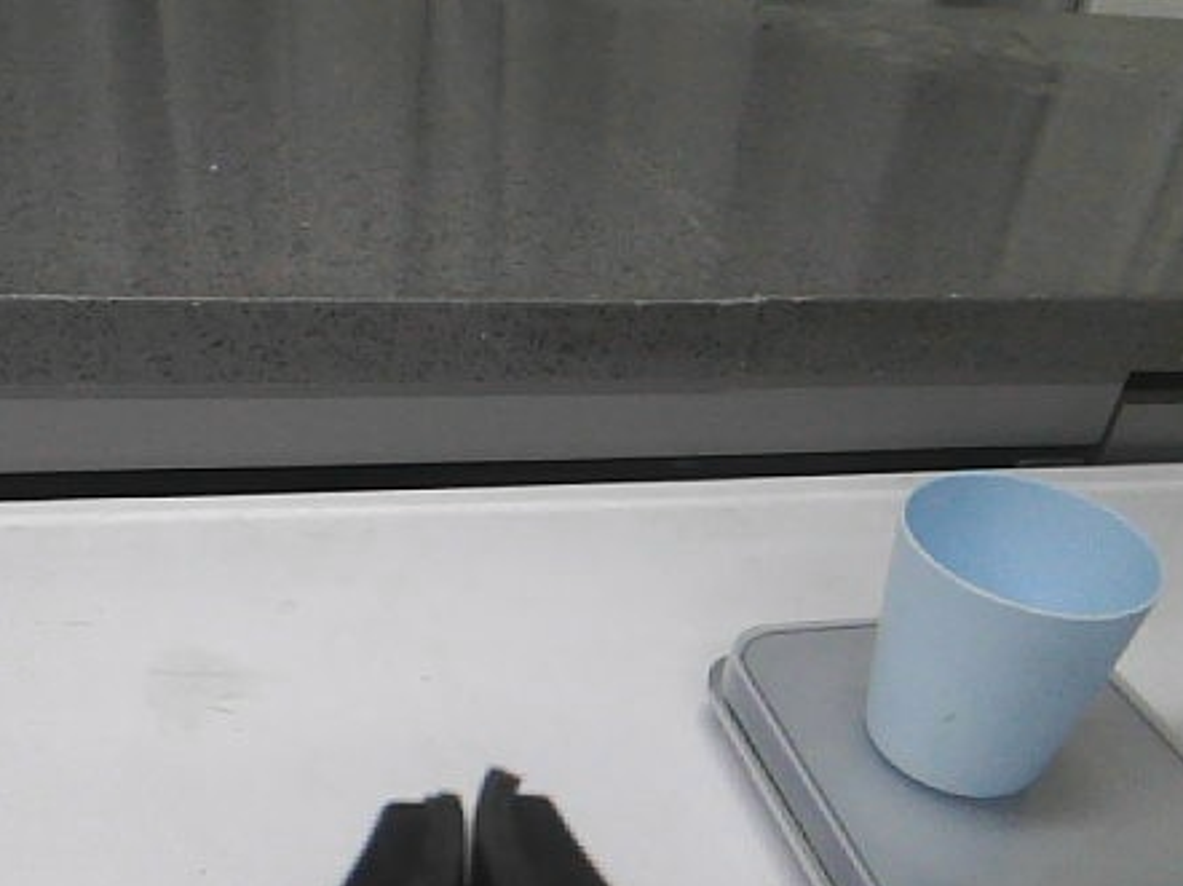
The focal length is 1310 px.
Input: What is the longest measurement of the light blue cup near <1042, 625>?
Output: about 0.099 meters
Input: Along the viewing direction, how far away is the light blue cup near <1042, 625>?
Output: about 0.362 meters
